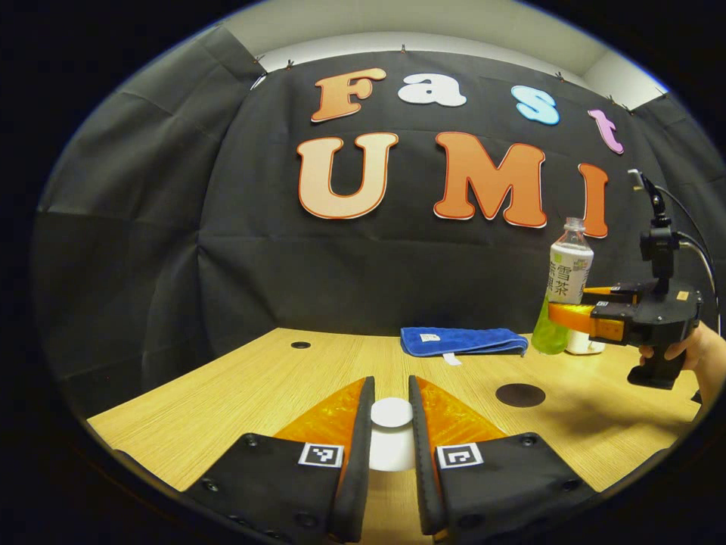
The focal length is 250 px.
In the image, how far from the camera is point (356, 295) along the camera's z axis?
0.732 metres

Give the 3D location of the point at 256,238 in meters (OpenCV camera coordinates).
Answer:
(-0.351, -0.128, 0.736)

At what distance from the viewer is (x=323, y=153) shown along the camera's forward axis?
0.680 m

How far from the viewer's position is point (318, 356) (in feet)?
1.890

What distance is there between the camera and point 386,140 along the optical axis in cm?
63.8

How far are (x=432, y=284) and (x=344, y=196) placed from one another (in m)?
0.396

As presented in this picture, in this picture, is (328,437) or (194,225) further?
(194,225)

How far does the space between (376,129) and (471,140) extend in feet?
0.977

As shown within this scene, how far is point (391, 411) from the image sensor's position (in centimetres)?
10.3

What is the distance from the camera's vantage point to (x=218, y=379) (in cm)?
36.9

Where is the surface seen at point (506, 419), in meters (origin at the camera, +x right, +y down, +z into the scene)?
(0.214, 0.261, 0.258)

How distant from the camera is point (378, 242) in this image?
693 mm

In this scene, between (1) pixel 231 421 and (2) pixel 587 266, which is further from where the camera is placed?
(1) pixel 231 421

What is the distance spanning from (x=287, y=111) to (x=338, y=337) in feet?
3.054

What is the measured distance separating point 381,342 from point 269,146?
834mm

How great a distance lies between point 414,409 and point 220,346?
85.4 cm

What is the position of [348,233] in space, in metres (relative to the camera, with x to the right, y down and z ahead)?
(-0.045, -0.130, 0.703)

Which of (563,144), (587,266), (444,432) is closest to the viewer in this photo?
(444,432)

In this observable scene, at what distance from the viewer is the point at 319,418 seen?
94mm

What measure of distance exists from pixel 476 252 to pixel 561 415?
21.34 inches

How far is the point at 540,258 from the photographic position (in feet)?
2.000

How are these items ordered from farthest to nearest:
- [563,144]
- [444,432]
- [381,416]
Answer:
1. [563,144]
2. [381,416]
3. [444,432]

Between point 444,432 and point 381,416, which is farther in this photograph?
point 381,416
